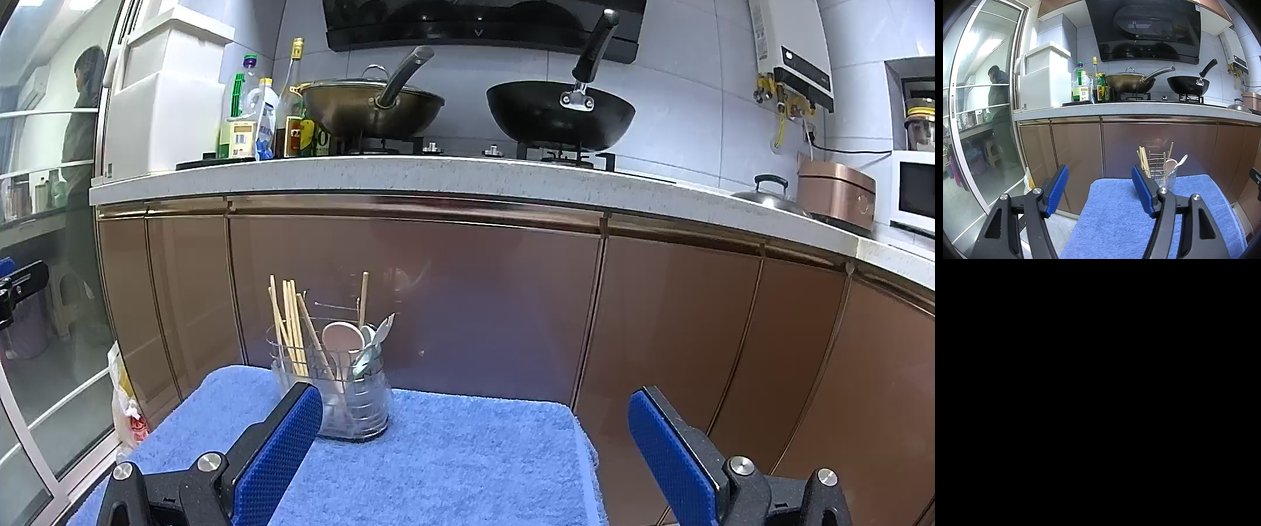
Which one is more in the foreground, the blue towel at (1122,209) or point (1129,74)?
The blue towel at (1122,209).
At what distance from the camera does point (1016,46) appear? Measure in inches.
25.2 inches.
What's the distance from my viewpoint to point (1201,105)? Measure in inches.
14.4 inches.
